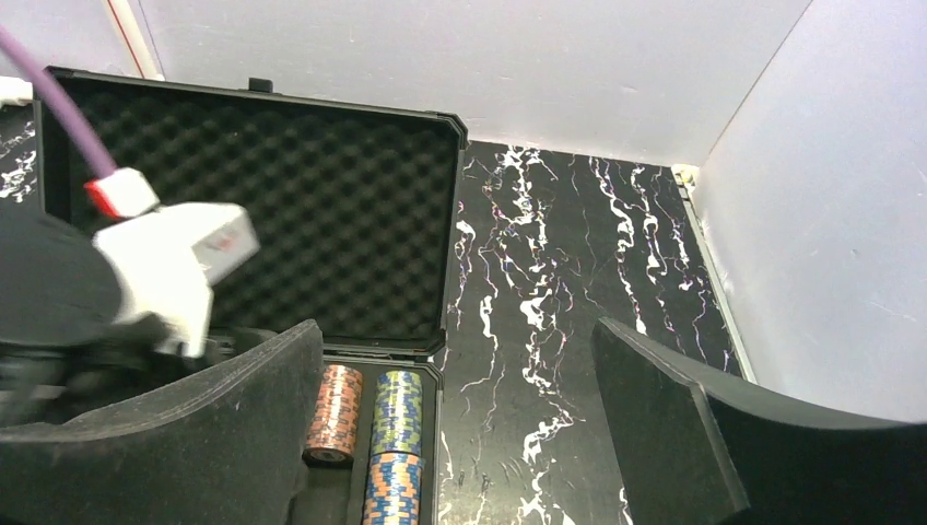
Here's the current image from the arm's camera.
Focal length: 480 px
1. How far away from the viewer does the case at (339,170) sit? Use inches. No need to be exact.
16 inches
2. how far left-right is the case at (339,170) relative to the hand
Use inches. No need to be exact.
left: 4 inches
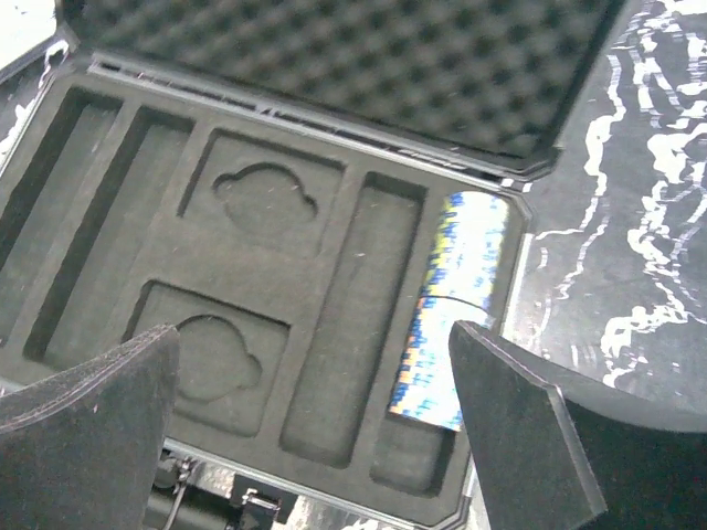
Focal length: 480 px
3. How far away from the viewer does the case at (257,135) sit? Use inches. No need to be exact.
12 inches
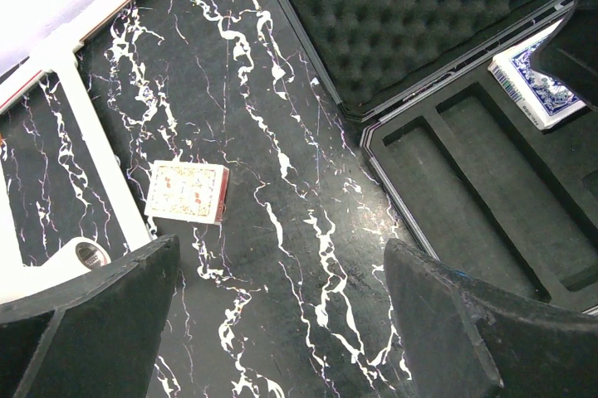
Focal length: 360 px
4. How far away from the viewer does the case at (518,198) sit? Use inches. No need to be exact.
11 inches
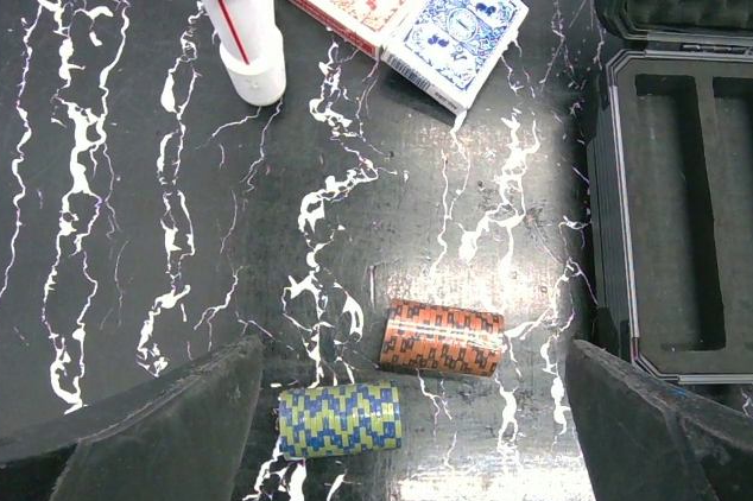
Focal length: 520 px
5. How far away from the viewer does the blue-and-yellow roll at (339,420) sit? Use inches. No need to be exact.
11 inches
